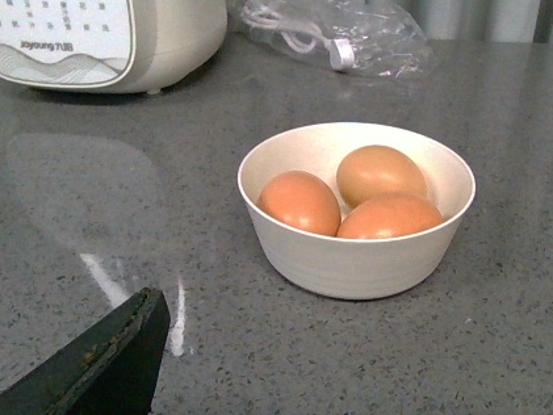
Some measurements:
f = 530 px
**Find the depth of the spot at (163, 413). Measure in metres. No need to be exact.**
Approximately 0.21 metres.

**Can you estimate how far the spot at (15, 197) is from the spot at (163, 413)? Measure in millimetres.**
About 203 millimetres, straight-line.

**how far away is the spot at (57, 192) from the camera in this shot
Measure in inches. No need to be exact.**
It's about 14 inches away.

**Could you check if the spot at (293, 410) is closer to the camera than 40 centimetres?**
Yes

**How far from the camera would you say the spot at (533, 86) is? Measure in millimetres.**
The spot at (533, 86) sits about 499 millimetres away.

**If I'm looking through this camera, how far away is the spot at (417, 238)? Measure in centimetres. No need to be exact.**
Roughly 22 centimetres.

